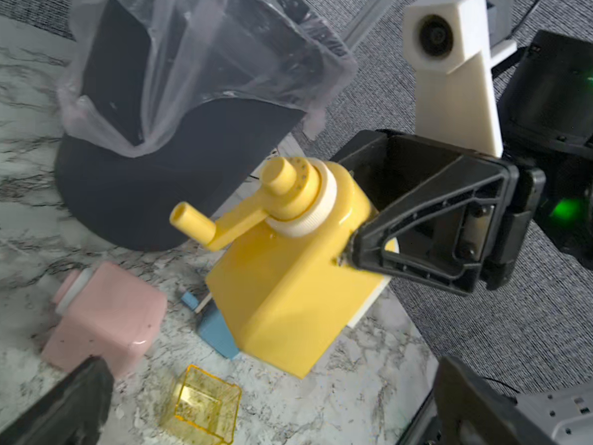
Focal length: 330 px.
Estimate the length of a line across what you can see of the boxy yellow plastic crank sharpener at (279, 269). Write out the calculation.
Actual size ≈ 7.5 cm
Edges: (216, 304), (356, 229)
Size in pixels = √((356 − 216)² + (304 − 229)²) = 159 px
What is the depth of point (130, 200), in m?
0.317
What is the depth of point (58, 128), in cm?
40.4
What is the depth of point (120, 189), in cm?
30.7
